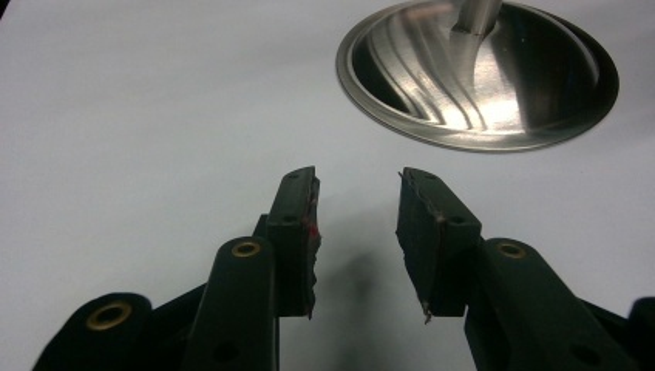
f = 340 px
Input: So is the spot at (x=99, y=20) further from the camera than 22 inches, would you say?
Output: No
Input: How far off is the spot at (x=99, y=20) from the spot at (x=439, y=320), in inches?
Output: About 12.3 inches
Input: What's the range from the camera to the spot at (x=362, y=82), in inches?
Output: About 7.0 inches
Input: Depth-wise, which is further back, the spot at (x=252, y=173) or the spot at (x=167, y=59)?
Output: The spot at (x=167, y=59)
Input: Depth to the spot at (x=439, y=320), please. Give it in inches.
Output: About 4.2 inches
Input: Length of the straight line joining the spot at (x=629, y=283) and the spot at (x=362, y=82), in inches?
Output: About 5.4 inches
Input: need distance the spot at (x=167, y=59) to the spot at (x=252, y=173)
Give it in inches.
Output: About 4.8 inches
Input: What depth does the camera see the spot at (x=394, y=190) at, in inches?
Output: About 5.5 inches
